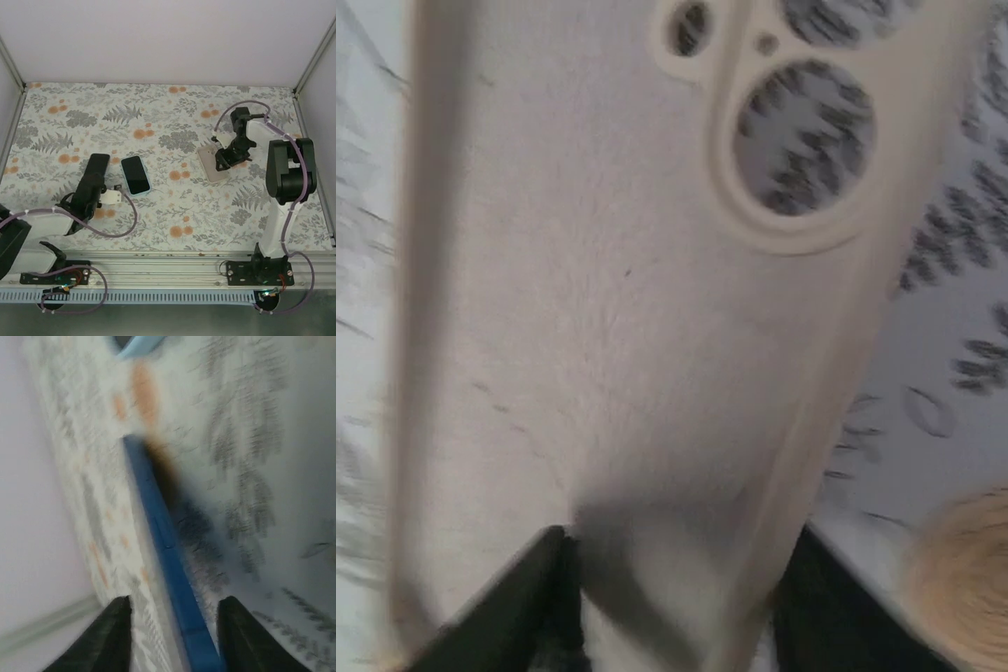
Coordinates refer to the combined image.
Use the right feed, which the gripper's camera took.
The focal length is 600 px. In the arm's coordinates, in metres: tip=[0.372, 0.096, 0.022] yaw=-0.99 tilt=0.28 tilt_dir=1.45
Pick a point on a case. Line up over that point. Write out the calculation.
Case: pixel (632, 280)
Going straight down, the gripper lands at: (690, 527)
Error right in the image ≈ -0.010 m
Error up in the image ≈ 0.041 m
Image right, in the arm's axes = (cos(yaw), sin(yaw)) = (cos(-0.99), sin(-0.99)) = (0.549, -0.836)
Image up, in the arm's axes = (-sin(yaw), cos(yaw)) = (0.836, 0.549)
Move = error right × image right + error up × image up = -0.010 × (0.549, -0.836) + 0.041 × (0.836, 0.549) = (0.029, 0.031) m
Goal = tip + move = (0.372, 0.096) + (0.029, 0.031) = (0.401, 0.127) m
Length of the move = √(0.029² + 0.031²) = 0.042 m
Already lined up (within 0.02 m)? 0.042 ≥ 0.02, so no
